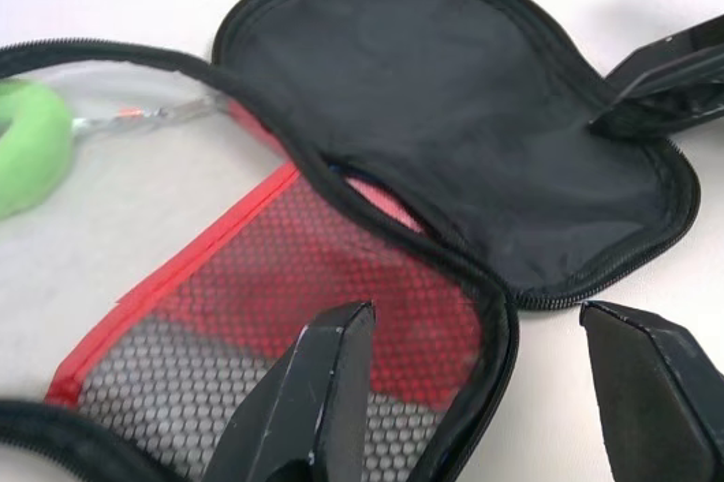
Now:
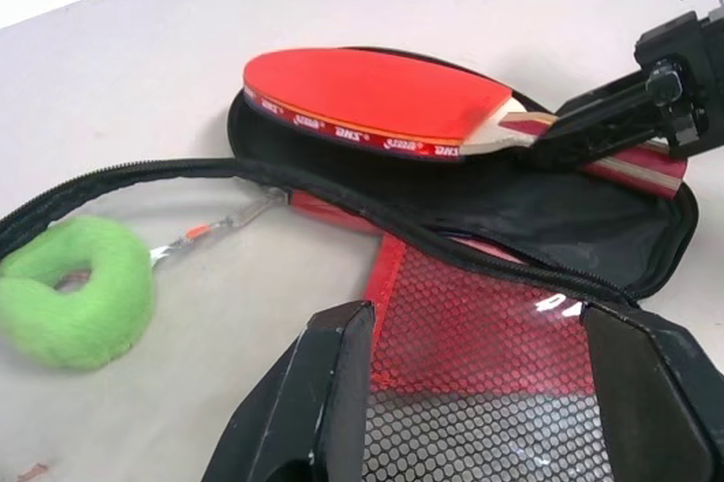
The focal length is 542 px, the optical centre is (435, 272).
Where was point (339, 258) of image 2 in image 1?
[246, 176]
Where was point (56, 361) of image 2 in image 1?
out of view
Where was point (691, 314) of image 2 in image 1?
hidden
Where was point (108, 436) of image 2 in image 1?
out of view
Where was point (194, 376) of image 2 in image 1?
[48, 253]
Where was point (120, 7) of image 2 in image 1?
out of view
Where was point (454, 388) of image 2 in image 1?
[249, 337]
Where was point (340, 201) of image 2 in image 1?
[263, 115]
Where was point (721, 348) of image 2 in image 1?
hidden
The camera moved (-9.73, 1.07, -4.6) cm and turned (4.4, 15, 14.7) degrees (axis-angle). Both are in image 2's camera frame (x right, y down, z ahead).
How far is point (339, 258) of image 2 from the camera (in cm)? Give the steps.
Match in image 1: (246, 176)
Lens distortion: small
With the camera's turn undone = (246, 176) rotated by (-4.4, -15, -14.7) degrees = (54, 285)
Parallax in x = 54 - 339 = -285 px
Pixels from centre = 54 - 435 = -381 px
Depth = (focal length * move right - pixels from centre * move ahead) / parallax = (542 * (-9.73) - (-381) * (-4.6)) / (-285) = (-5273.66 - 1752.6) / (-285) = -7026.26 / (-285) = 24.7 cm
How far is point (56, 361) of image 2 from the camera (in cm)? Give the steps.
Match in image 1: out of view, so can't triangulate
Estimated depth ≈ 19.7 cm
